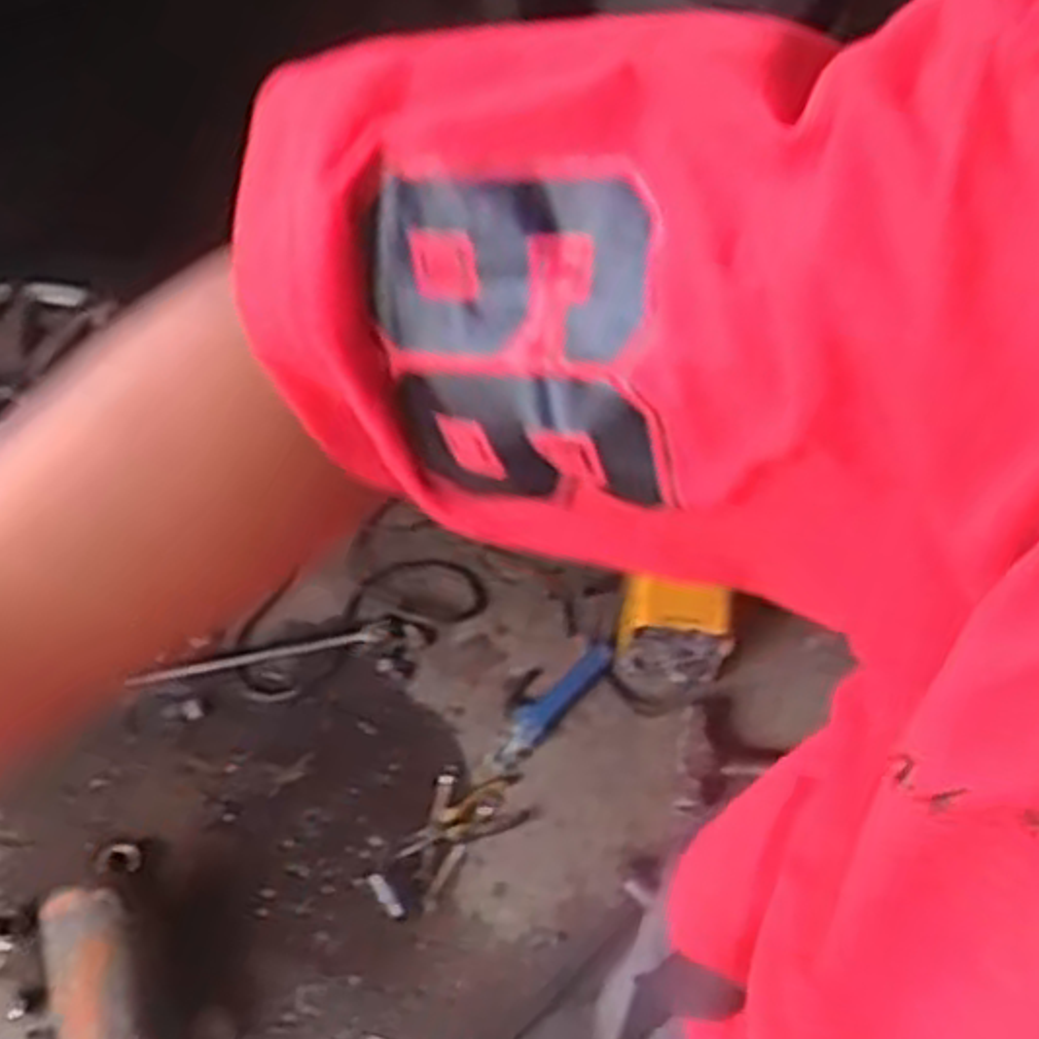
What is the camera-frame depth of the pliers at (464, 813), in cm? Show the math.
Opposite edges: (410, 836), (526, 821)
True size parallel to the image plane ≈ 13.4 cm
Size in pixels = √((526 − 410)² + (836 − 821)²) = 117 px
Focal length ≈ 1290 px
Distance = focal length × true size / size in pixels = 1290 × 13.4 / 117 = 147.7 cm
